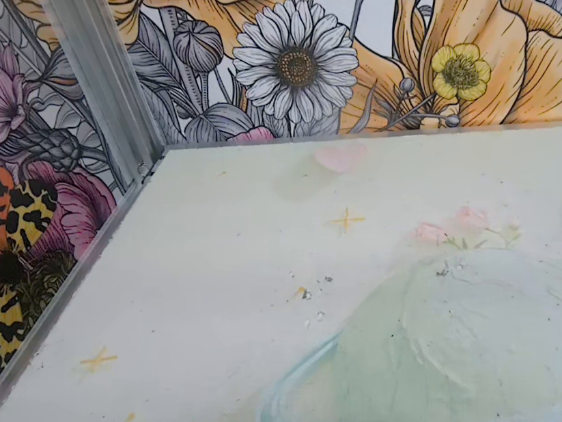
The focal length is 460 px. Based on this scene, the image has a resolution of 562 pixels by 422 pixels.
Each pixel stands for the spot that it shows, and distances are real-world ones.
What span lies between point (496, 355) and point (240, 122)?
375mm

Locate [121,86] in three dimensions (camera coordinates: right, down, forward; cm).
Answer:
(-15.6, -11.7, 51.4)

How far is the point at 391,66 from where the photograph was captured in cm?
45.9

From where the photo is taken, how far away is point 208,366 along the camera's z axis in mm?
294

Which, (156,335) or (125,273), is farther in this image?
(125,273)

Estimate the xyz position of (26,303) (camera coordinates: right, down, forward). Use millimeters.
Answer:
(-201, 72, 421)

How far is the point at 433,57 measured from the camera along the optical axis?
0.444 meters

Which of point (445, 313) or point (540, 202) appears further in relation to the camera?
point (540, 202)

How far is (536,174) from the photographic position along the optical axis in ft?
1.194

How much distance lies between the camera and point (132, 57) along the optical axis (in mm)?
522

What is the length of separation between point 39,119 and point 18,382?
221mm

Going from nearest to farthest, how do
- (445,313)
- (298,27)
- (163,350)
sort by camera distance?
1. (445,313)
2. (163,350)
3. (298,27)

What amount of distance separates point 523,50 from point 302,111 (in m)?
0.234

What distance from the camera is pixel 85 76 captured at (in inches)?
19.60

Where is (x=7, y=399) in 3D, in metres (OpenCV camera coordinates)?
(-0.161, 0.107, 0.312)

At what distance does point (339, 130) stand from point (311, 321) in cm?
26.5

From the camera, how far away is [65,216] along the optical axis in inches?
18.48

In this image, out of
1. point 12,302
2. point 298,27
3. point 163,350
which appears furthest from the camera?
point 298,27

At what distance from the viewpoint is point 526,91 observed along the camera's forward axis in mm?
439

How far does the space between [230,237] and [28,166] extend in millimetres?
180

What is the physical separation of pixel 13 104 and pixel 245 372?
0.290 metres

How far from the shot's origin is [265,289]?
0.334 meters

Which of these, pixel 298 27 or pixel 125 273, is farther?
pixel 298 27
